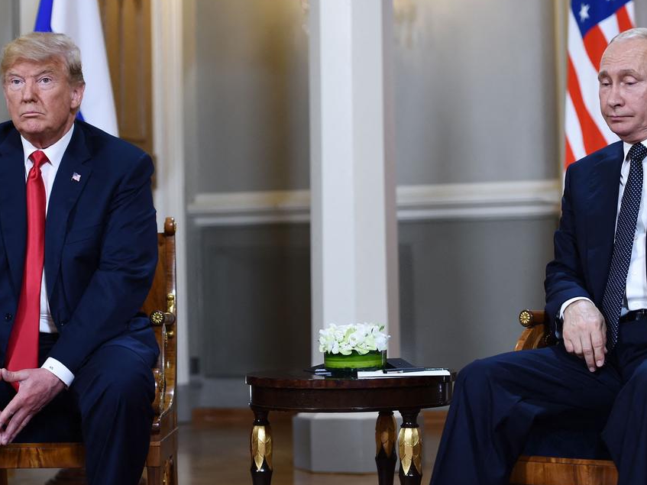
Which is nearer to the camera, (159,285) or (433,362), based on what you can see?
(159,285)

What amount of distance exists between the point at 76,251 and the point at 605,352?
1310 millimetres

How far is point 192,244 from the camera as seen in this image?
618cm

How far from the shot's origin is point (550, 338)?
108 inches

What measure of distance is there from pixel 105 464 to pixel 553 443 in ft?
3.32

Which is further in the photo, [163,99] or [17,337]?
[163,99]

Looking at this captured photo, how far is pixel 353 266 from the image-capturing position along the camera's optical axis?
14.5 ft

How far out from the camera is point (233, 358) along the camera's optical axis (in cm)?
612

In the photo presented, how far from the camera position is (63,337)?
8.35 feet

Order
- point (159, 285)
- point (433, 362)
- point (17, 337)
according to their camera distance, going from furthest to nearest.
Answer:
1. point (433, 362)
2. point (159, 285)
3. point (17, 337)

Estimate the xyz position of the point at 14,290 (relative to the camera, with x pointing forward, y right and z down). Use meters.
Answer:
(2.65, -0.77, 0.12)

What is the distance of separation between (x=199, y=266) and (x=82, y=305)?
358 cm

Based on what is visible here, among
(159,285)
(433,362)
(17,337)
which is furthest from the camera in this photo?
(433,362)

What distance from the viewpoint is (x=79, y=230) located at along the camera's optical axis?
2687mm

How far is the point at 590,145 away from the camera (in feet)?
14.6

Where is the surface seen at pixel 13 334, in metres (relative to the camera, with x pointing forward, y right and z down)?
(2.64, -0.77, 0.23)

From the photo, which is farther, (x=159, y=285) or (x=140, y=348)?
(x=159, y=285)

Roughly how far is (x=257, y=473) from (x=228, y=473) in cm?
178

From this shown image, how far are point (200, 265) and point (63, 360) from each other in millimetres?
3675

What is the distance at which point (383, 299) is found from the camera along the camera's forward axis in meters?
4.42

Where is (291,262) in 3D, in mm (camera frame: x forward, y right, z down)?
(6025, -182, 113)

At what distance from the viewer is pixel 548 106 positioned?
5.47 meters

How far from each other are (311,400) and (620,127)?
3.38 feet
